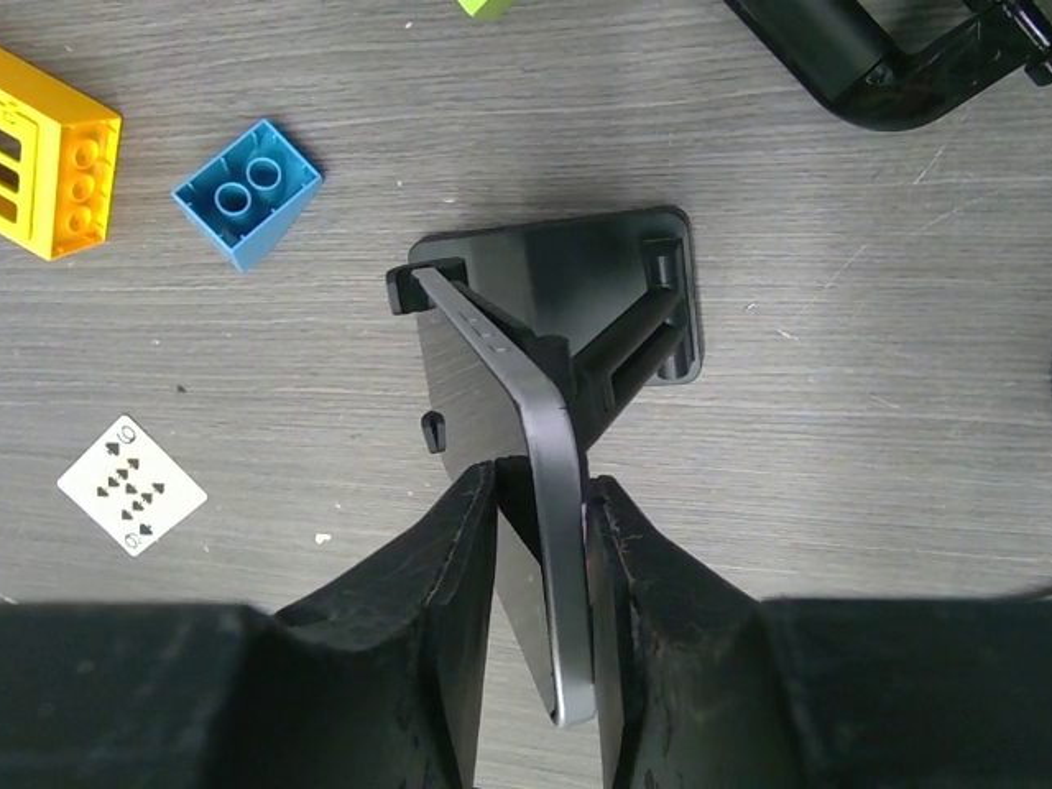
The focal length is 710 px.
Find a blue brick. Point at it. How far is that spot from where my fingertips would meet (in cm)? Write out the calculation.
Where the fingertips would meet: pixel (540, 477), depth ≈ 14.9 cm
Blue brick: pixel (244, 198), depth ≈ 28.6 cm
Ahead = object depth - fingertip depth = 28.6 - 14.9 = 13.7 cm
Right of the fingertips ≈ -12.3 cm
Down from the fingertips ≈ -9.7 cm
Distance = sqrt(ahead^2 + right^2 + down^2) = sqrt(13.7^2 + (-12.3)^2 + (-9.7)^2) = 20.8 cm
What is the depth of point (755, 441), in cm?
30.0
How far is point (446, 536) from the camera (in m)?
0.101
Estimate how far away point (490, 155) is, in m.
0.273
